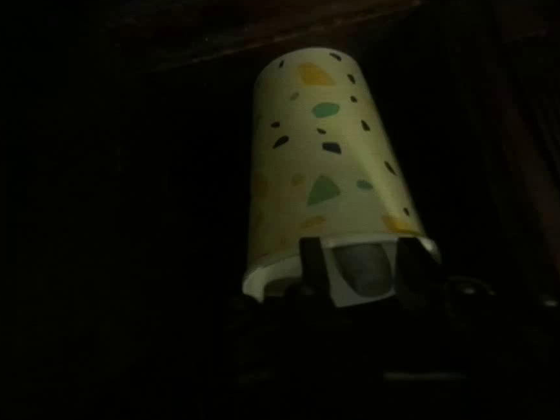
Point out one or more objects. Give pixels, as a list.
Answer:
- paper cup (320,148)

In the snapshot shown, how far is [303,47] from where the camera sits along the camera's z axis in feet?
0.769

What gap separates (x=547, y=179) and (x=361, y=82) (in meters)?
0.097

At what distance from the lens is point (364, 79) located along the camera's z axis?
0.833ft

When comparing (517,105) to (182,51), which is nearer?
(517,105)

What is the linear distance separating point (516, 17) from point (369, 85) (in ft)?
0.256

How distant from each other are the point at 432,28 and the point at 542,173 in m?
0.087

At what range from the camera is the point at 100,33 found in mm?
215

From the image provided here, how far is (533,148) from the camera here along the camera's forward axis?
0.180m

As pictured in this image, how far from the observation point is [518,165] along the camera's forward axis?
7.06 inches

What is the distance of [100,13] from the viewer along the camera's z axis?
0.209 meters

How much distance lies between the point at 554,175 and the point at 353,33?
0.113 m

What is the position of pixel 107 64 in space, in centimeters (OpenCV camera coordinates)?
(-8.2, -6.9, 22.4)

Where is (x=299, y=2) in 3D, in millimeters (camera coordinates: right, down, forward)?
(9, -94, 214)

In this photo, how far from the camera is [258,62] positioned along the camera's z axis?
9.40 inches

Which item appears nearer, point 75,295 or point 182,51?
point 75,295

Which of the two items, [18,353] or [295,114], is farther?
[295,114]

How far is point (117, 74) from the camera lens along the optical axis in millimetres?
228
